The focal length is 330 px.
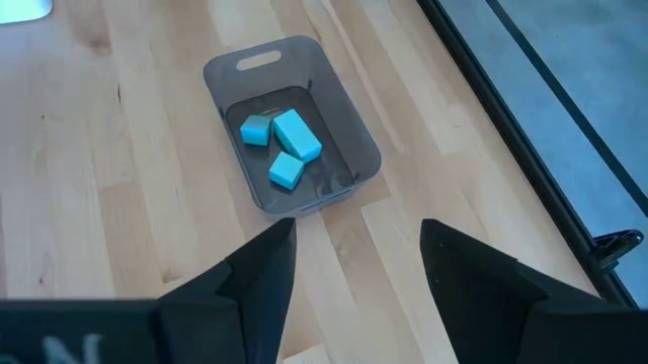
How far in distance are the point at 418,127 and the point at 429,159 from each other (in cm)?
5.0

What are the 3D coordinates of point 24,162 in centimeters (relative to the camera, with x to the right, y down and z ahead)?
(-35.3, -2.1, 38.2)

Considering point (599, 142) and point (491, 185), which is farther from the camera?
point (599, 142)

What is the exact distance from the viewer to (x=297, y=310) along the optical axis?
358 mm

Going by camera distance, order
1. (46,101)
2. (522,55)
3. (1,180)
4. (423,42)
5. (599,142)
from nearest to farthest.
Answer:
(1,180) → (46,101) → (423,42) → (599,142) → (522,55)

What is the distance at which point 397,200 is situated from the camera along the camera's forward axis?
42.1 cm

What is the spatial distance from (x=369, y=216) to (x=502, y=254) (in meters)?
0.331

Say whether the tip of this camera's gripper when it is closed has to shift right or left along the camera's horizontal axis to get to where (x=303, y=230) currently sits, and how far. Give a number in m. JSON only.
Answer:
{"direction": "left", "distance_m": 0.035}

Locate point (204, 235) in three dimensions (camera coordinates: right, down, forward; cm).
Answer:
(-13.8, 6.3, 37.6)

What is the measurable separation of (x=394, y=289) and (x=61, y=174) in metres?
0.414

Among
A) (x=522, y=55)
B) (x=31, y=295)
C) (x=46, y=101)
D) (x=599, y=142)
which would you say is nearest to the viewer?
(x=31, y=295)

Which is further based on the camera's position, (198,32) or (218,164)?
(198,32)

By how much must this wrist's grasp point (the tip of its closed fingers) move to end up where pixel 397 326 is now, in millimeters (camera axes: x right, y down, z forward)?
(72, 145, 255)

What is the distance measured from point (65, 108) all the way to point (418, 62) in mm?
496

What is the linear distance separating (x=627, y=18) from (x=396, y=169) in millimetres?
2489

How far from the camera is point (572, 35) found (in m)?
1.849

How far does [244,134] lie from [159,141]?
0.110m

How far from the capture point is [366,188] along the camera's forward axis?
0.421m

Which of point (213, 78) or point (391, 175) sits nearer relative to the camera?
point (213, 78)

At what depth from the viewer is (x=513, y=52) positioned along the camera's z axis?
1744 millimetres

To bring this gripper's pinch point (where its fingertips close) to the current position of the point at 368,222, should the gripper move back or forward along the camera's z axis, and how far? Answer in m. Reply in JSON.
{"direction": "forward", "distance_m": 0.296}

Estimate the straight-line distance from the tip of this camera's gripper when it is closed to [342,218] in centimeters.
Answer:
29.5

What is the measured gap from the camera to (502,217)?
1.408ft

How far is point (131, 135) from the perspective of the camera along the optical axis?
0.410 metres

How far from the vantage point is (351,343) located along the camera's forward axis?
35.3cm

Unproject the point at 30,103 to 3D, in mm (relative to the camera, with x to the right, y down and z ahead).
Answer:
(-371, -97, 409)

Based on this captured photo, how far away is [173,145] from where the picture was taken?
1.351 feet
